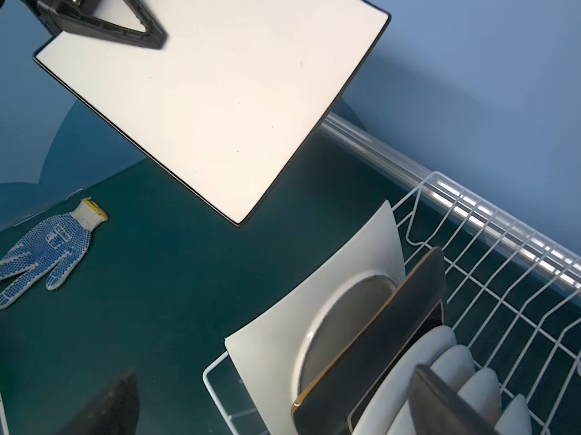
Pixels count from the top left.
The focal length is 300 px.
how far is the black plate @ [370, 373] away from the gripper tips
7.3 inches
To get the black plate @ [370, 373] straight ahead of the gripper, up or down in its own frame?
down
